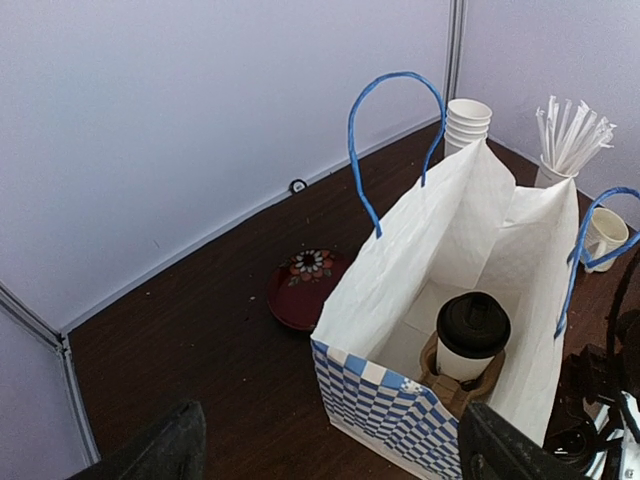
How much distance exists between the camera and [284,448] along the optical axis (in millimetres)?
385

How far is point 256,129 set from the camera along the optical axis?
608 millimetres

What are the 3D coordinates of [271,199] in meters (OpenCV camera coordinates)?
(-0.126, -0.111, 0.726)

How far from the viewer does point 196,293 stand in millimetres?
560

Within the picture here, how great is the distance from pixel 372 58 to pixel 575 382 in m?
0.715

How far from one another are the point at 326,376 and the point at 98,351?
0.499m

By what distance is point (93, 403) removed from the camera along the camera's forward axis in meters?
0.425

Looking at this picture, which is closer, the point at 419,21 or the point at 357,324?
the point at 357,324

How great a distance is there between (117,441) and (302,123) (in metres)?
0.677

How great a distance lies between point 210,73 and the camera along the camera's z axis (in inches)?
19.08

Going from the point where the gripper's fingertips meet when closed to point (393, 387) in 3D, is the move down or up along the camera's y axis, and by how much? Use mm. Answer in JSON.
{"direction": "down", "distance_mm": 24}

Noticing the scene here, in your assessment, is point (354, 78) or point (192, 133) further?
point (354, 78)

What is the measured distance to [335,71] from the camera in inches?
25.01

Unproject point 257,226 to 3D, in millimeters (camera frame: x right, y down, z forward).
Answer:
(-142, -47, 658)

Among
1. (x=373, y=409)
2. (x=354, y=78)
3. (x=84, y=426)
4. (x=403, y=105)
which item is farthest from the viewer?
(x=403, y=105)

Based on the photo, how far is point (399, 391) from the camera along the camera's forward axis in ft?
0.579

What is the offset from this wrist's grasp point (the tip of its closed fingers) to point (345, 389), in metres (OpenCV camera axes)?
(0.010, 0.043, 0.126)

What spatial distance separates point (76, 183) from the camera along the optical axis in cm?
43.4

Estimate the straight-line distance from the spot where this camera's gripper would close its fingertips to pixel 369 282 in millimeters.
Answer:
177

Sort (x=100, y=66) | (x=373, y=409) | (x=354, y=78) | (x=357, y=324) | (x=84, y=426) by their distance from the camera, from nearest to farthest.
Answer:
(x=373, y=409)
(x=357, y=324)
(x=100, y=66)
(x=84, y=426)
(x=354, y=78)

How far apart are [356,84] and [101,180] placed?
1.818 feet

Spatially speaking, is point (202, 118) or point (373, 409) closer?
point (373, 409)

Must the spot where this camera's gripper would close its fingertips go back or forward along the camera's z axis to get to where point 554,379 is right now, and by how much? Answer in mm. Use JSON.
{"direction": "forward", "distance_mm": 83}

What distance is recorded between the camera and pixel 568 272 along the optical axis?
0.192 m

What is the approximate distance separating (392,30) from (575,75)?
45.0 centimetres

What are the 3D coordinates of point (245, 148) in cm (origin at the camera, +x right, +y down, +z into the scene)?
(-16.2, -19.7, 61.8)

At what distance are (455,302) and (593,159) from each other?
2.138 ft
